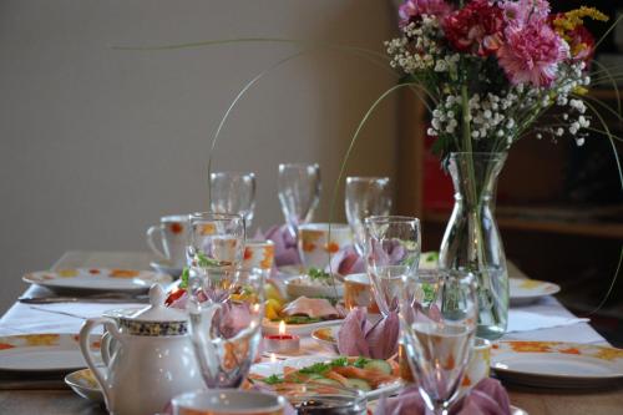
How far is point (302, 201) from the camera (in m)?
2.688
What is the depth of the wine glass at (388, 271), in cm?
190.7
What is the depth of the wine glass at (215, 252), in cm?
201.5
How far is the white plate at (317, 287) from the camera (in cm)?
222.1
